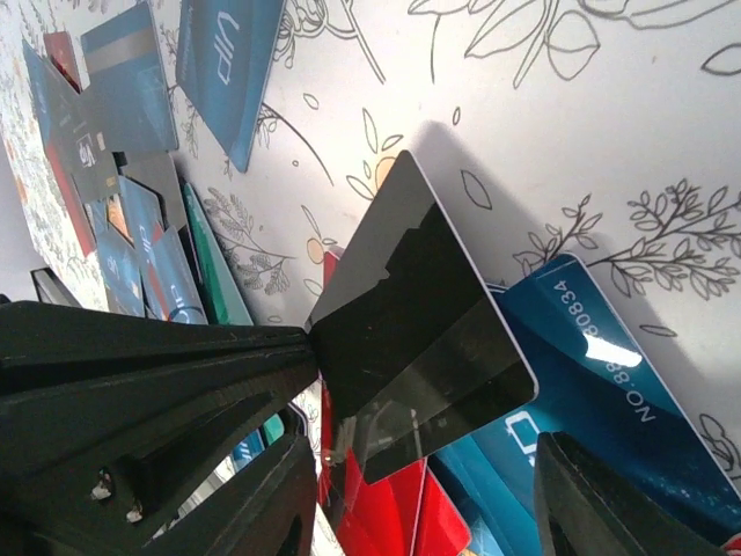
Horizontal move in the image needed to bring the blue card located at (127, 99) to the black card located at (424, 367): right.
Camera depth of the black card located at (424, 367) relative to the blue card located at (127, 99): closer.
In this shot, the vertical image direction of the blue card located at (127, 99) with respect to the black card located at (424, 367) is up.
